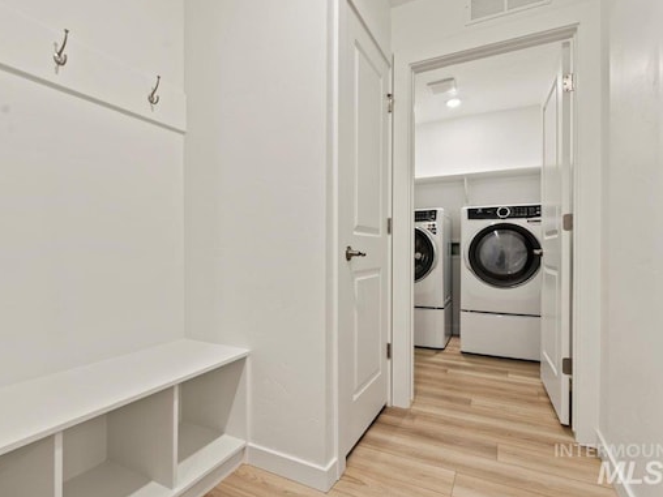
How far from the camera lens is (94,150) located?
1.33 metres

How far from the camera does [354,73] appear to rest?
5.46ft

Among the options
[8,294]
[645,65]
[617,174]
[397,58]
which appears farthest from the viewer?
[397,58]

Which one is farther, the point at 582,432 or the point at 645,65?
the point at 582,432

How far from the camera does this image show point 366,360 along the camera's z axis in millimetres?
1865

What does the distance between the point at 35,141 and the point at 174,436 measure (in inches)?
42.6

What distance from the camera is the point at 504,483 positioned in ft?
5.01

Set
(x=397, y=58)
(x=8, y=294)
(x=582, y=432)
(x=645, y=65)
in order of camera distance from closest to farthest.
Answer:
(x=8, y=294) → (x=645, y=65) → (x=582, y=432) → (x=397, y=58)

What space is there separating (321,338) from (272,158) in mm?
749

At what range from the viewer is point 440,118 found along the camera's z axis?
4.32m

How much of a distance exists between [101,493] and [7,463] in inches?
12.5

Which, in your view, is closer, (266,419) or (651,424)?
(651,424)

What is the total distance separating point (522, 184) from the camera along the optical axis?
13.4 ft

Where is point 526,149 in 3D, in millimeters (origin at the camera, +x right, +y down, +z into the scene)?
(1983, -1023, 4028)

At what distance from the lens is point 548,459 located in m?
1.72

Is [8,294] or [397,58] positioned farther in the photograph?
[397,58]

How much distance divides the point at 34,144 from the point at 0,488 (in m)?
1.04

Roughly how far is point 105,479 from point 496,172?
12.9 feet

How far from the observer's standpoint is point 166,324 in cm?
164

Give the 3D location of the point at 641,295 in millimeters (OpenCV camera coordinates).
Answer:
(985, 150, 1295)

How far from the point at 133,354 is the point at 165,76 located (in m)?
1.23

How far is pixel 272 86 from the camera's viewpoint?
1517 mm

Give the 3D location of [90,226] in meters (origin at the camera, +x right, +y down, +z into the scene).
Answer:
(-0.91, -0.08, 1.32)
